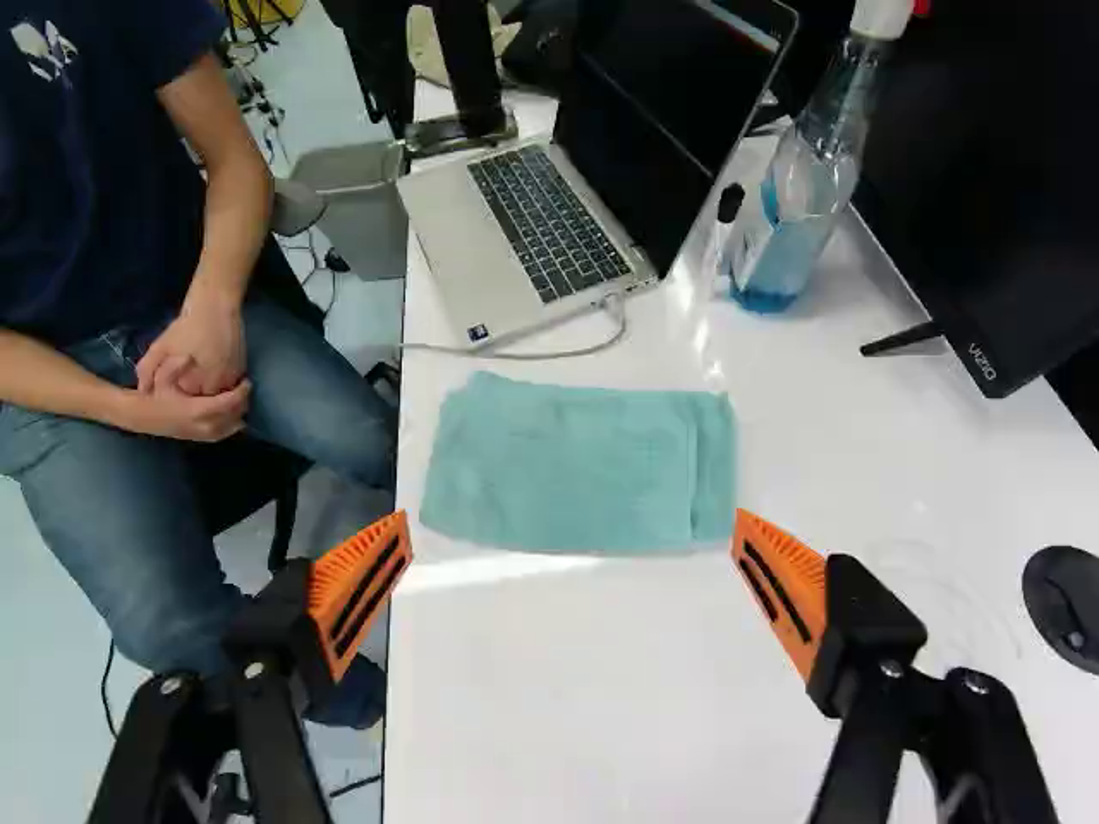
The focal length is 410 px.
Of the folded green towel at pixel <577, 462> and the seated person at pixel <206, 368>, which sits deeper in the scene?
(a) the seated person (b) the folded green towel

(a)

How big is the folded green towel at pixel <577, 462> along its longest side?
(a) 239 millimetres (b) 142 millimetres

(a)

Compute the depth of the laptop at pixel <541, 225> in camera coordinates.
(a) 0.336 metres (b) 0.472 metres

(b)

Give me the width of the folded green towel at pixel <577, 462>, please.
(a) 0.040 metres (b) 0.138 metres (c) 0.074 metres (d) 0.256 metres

(b)

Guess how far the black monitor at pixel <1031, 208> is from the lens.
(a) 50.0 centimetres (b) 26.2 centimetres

(b)

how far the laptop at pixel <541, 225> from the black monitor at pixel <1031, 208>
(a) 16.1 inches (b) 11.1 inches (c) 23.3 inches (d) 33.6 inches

(a)

